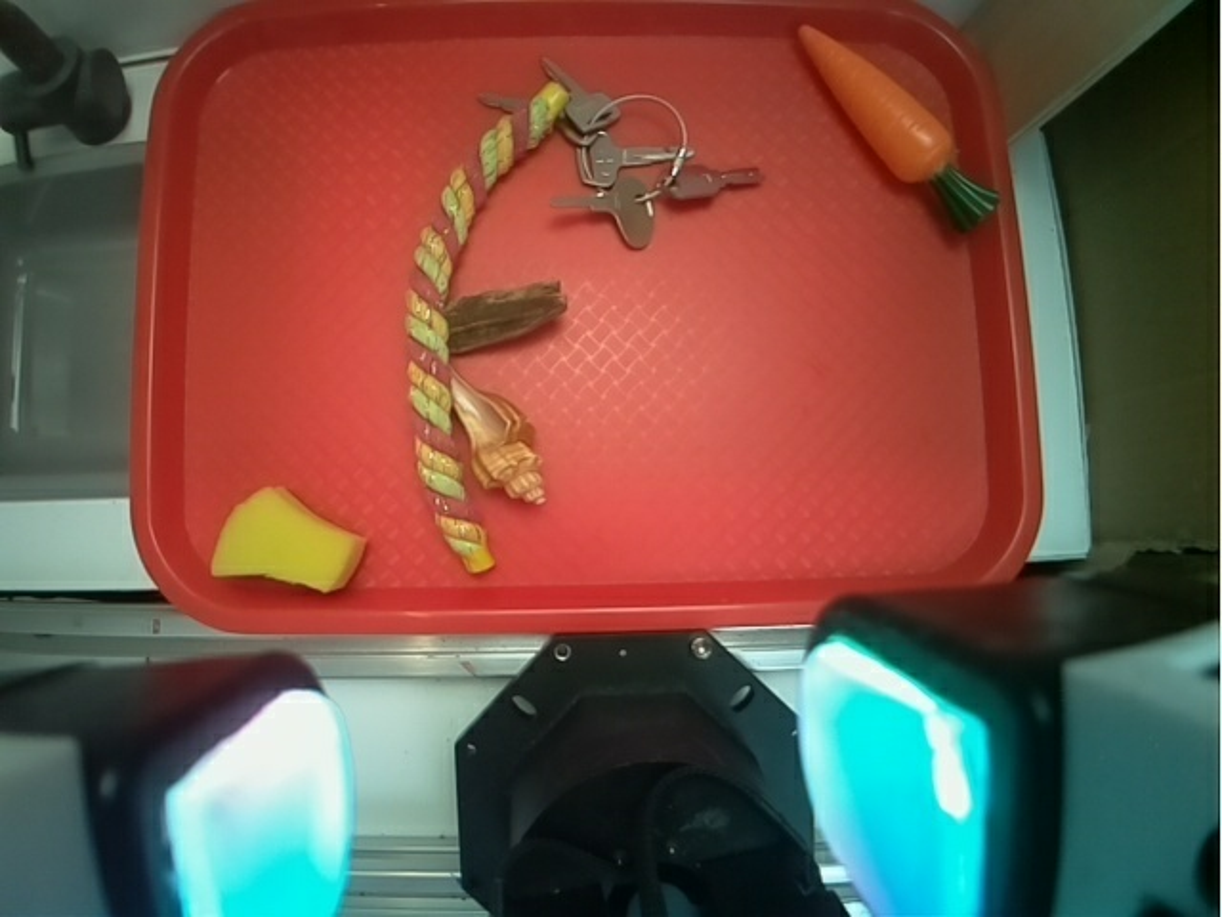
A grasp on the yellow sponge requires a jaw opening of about 0.034 m.
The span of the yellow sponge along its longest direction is 0.063 m.
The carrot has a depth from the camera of 0.280 m.
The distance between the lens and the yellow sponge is 0.261 m.
